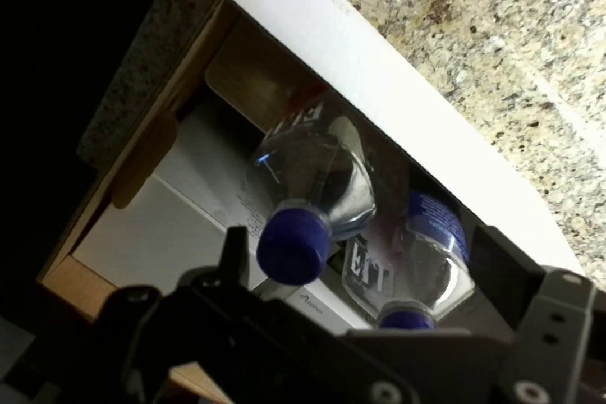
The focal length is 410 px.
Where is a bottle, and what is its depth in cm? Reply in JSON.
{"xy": [406, 278], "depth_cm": 22.3}
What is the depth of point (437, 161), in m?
0.261
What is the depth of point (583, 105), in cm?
54.9
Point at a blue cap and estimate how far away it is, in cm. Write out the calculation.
Location: (406, 320)
Edge pixels: (380, 319), (432, 319)
Size in the image = 432 - 380 = 52 px
Actual size ~ 2.6 cm
Distance from the camera = focal length * actual size / size in the image = 410 * 2.6 / 52 = 20.5 cm
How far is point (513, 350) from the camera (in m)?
0.080
